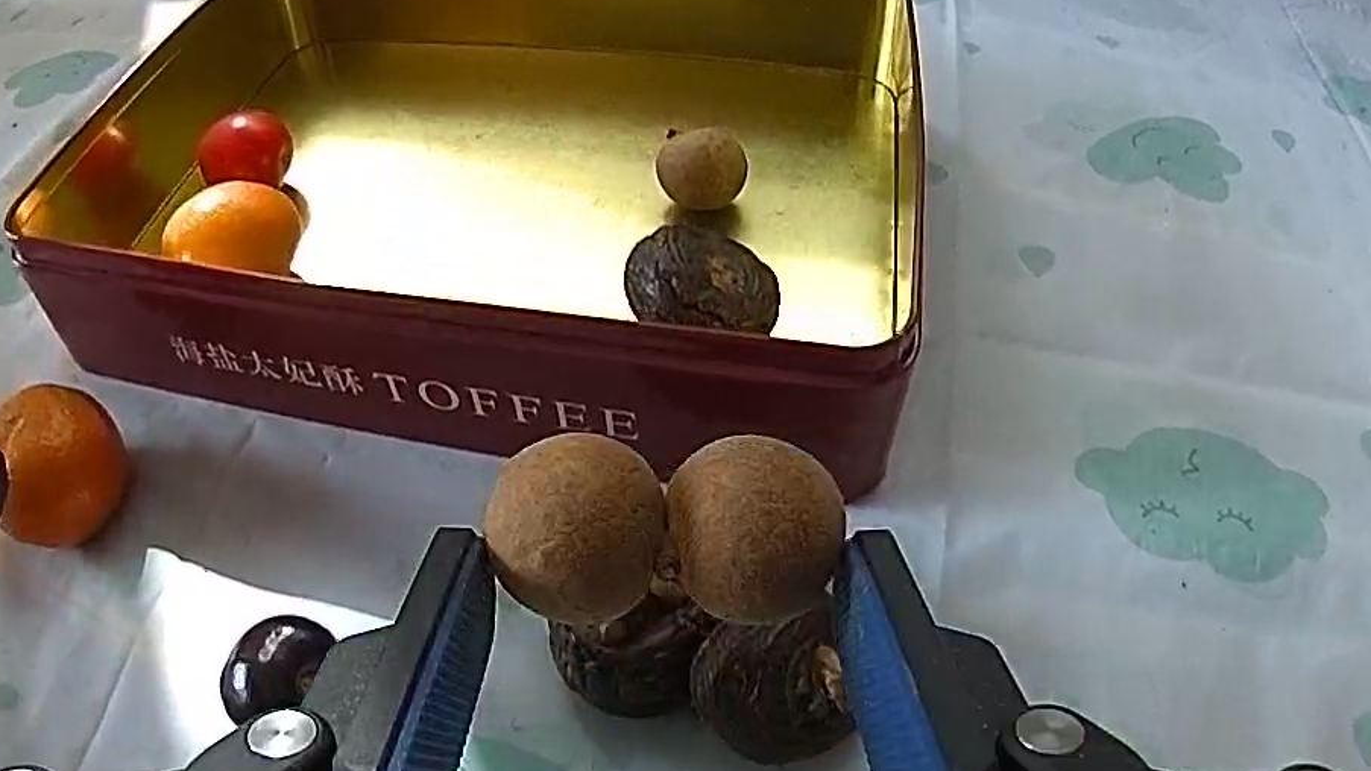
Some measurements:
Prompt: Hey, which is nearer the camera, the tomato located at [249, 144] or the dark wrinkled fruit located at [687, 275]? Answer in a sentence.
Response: Of the two, the tomato located at [249, 144] and the dark wrinkled fruit located at [687, 275], the one nearest the camera is the dark wrinkled fruit.

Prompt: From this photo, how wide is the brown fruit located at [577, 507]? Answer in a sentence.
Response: From the image, the width of the brown fruit located at [577, 507] is estimated at 0.8 in.

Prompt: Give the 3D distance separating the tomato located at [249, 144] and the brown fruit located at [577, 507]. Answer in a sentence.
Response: Taking depth into account, the tomato located at [249, 144] and the brown fruit located at [577, 507] are 8.4 in apart.

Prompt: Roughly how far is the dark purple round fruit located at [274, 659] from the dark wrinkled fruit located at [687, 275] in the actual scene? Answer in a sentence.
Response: distance from the dark purple round fruit located at [274, 659] to the dark wrinkled fruit located at [687, 275] is roughly 4.9 in

